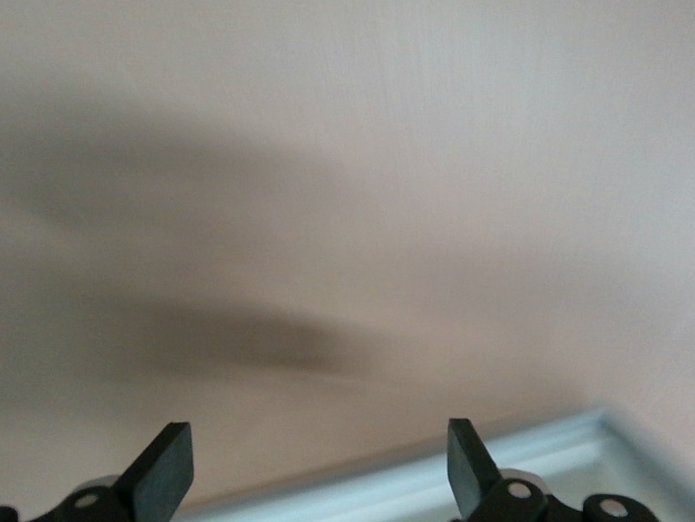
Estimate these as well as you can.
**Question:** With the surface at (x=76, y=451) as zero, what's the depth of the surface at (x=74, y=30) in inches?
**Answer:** around -2.4 inches

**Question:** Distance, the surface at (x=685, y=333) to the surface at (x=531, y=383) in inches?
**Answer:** around 3.6 inches

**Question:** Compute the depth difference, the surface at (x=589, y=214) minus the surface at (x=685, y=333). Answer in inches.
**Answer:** around -1.4 inches

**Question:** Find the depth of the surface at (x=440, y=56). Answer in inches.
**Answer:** around 6.7 inches

